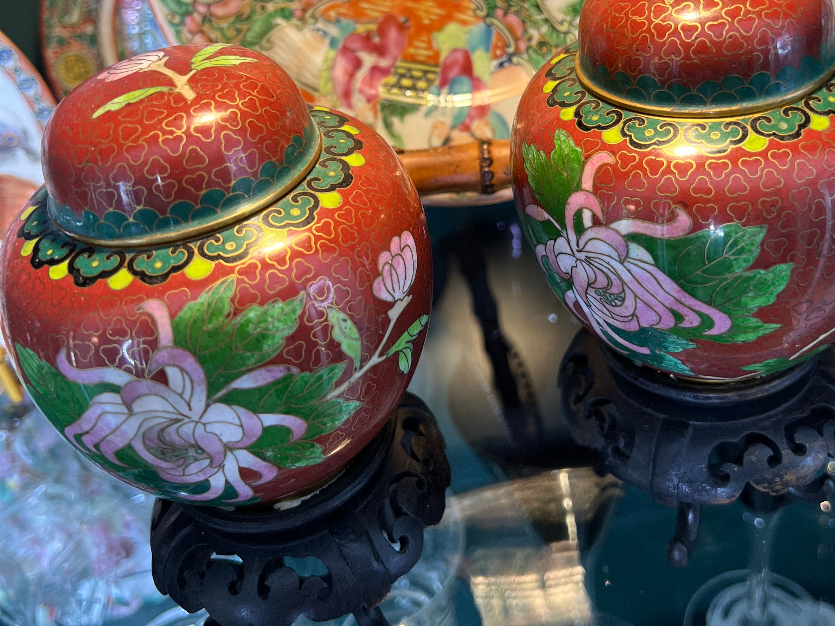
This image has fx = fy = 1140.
Which of the domed lid at (x=175, y=145) and the black lacquered stand at (x=711, y=429) is at the greater distance from the camera?
The black lacquered stand
how far between the domed lid at (x=175, y=145) and the black lacquered stand at (x=711, y=429)
Give it in meters. A rough figure will do.
0.16 m
For the surface at (x=321, y=572) and the surface at (x=439, y=392), which is farther from the camera?
The surface at (x=439, y=392)
What's the distance from my viewpoint to the surface at (x=78, y=484) (meters)? A rough figure will do.
0.34 m
What's the depth of the surface at (x=547, y=506) in this frame (meters)? A rough figure will do.
0.31 m
Please estimate how far the surface at (x=439, y=392) lies from the surface at (x=78, y=484). Give it in meters. A rough figure will do.
0.11 m
what's the real distance the surface at (x=547, y=506) to the surface at (x=321, y=572)
Give it in meters. A rough figure will do.
0.07 m
